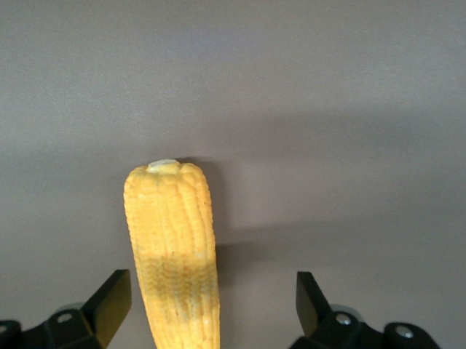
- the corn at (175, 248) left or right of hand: left
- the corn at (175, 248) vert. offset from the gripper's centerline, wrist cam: 2.2 centimetres up
